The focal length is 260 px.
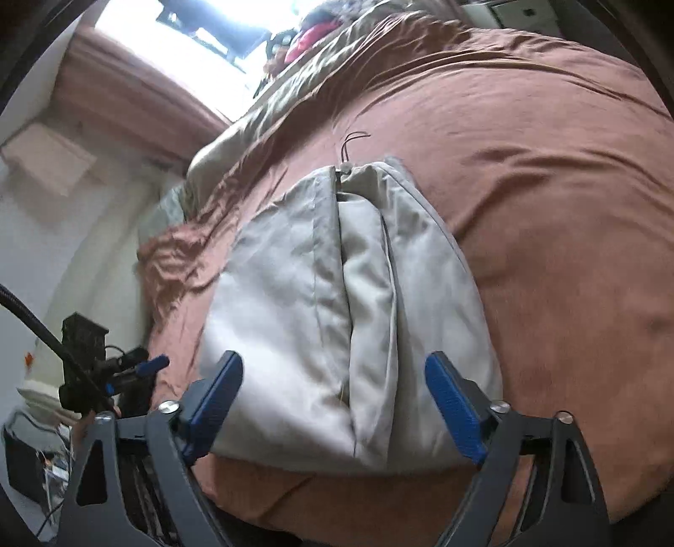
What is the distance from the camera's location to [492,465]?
4.6cm

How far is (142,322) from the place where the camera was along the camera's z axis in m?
1.03

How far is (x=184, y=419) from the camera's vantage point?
0.06 metres

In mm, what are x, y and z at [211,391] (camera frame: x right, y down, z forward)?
(-44, 40, 81)

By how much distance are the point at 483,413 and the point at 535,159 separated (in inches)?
9.26

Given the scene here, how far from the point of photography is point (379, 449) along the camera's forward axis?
0.12m

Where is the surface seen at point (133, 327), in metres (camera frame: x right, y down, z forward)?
(-0.973, 0.226, 0.981)

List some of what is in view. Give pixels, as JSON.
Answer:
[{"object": "bed", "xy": [548, 168]}]

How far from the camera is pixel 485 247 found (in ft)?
0.61

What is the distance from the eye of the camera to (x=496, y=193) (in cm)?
19.4

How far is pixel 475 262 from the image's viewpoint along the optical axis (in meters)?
0.19

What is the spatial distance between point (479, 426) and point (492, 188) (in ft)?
0.69

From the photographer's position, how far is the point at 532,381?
0.399 ft

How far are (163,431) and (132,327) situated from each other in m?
1.32
